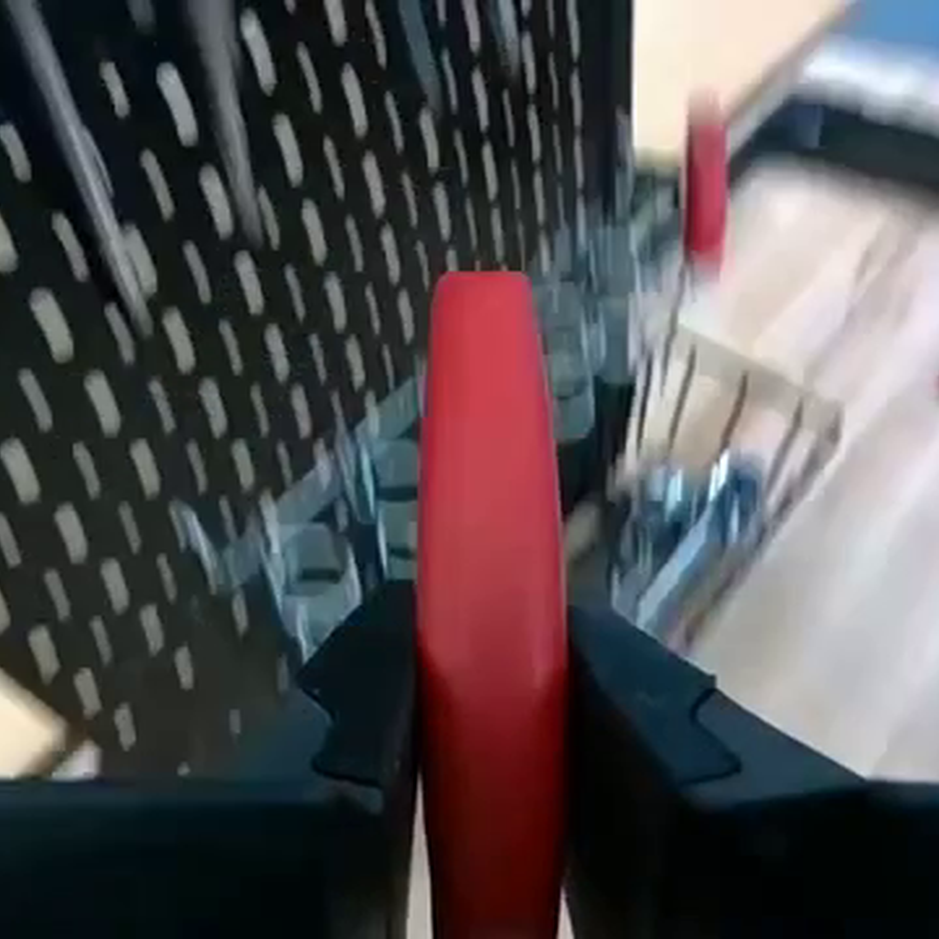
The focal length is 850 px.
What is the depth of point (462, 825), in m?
0.08
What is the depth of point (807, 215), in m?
0.64
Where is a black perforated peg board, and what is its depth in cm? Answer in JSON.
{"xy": [87, 455], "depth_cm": 21.8}
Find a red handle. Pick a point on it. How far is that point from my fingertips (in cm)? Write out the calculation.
Where the fingertips would meet: pixel (472, 624), depth ≈ 11.0 cm
Red handle: pixel (494, 564), depth ≈ 8.3 cm
Ahead = object depth - fingertip depth = 8.3 - 11.0 = -2.7 cm
Right of the fingertips ≈ 0.0 cm
Down from the fingertips ≈ -1.0 cm
Straight-line distance = √(ahead² + right² + down²) = √((-2.7)² + 0.0² + (-1.0)²) = 2.9 cm
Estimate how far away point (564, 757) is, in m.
0.08
